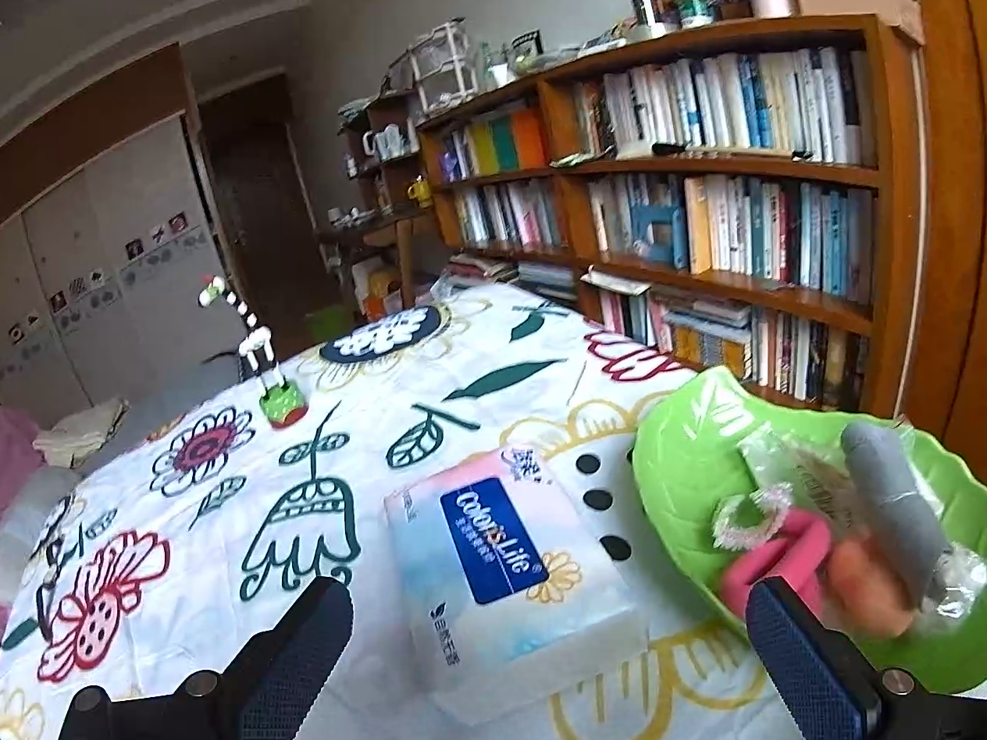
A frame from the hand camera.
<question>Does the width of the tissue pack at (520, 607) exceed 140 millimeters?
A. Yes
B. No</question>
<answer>B.</answer>
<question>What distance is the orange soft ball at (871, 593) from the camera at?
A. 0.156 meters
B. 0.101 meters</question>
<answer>A.</answer>
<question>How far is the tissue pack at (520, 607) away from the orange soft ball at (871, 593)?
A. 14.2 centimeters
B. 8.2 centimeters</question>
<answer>A.</answer>
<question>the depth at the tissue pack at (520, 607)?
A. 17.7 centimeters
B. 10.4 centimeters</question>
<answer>A.</answer>
